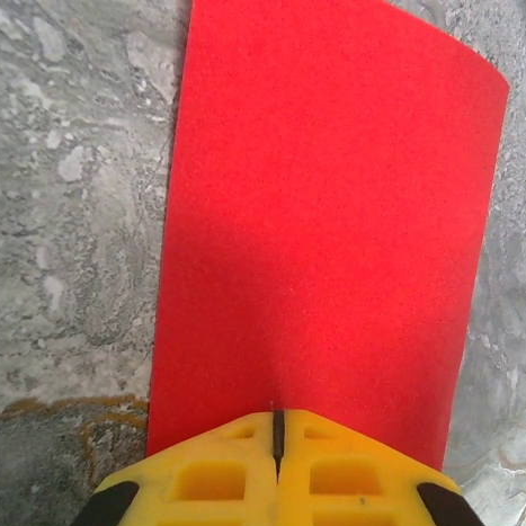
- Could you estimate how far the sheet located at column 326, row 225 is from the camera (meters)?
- 0.096 m
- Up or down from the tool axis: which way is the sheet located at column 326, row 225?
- up
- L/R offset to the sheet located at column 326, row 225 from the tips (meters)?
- 0.011 m to the right
